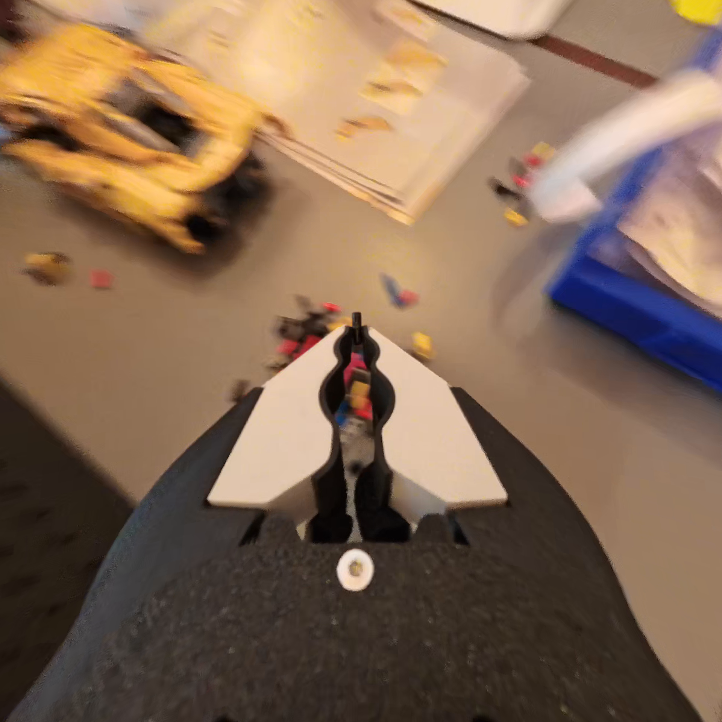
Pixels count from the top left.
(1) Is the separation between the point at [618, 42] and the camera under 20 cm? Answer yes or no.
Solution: no
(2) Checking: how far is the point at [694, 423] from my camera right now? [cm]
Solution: ~18.8 cm
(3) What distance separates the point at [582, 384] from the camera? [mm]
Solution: ~197 mm
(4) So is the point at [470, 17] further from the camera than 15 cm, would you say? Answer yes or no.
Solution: yes
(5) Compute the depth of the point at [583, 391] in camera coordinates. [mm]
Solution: ~196 mm
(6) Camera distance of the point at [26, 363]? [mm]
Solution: ~214 mm
